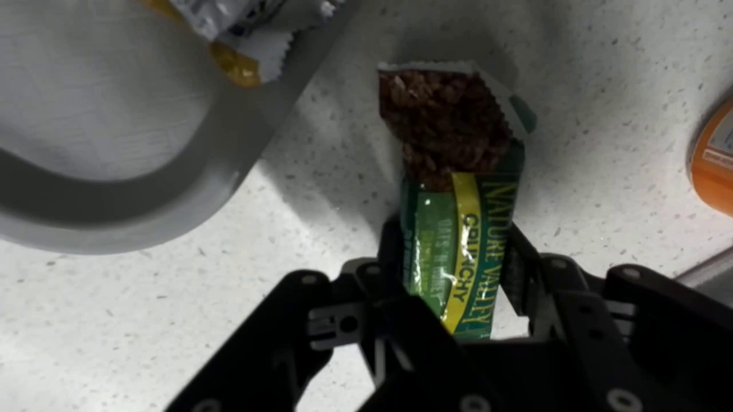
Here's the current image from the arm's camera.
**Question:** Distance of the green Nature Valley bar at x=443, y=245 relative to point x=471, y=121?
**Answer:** ~1.7 inches

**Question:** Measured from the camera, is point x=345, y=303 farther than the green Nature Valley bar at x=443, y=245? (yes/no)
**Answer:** no

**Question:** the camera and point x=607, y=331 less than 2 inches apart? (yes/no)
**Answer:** no

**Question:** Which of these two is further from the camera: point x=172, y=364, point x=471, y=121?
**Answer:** point x=172, y=364

